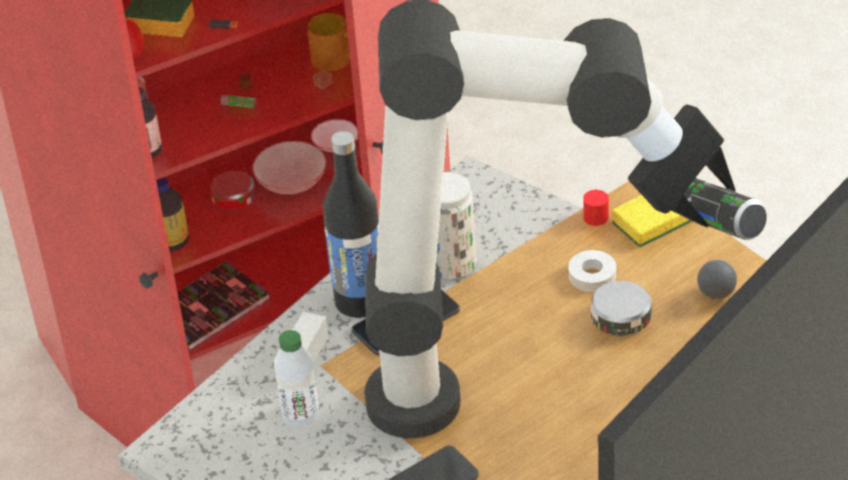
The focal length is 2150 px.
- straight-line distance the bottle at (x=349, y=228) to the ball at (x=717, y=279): 52 centimeters
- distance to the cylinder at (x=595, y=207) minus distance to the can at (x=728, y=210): 50 centimeters
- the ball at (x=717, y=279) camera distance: 302 centimeters
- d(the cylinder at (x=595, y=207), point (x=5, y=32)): 103 centimeters
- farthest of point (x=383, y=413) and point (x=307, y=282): point (x=307, y=282)
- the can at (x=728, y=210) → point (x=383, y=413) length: 55 centimeters
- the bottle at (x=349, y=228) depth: 296 centimeters
